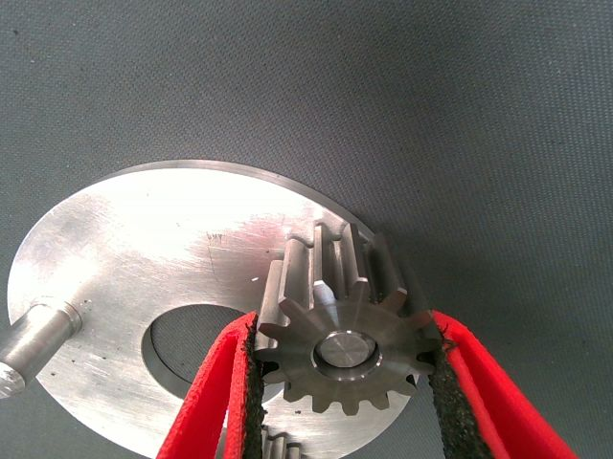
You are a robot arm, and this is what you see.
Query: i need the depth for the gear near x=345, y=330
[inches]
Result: Approx. 3.1in
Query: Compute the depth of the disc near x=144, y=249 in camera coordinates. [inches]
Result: Approx. 3.8in
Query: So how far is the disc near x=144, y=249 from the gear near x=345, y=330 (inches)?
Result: Approx. 2.2in
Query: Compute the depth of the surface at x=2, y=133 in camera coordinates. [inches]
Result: Approx. 3.6in
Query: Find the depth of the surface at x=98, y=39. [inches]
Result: Approx. 3.1in
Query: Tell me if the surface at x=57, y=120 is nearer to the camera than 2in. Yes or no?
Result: No
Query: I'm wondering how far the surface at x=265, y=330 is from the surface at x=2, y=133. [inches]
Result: Approx. 3.2in
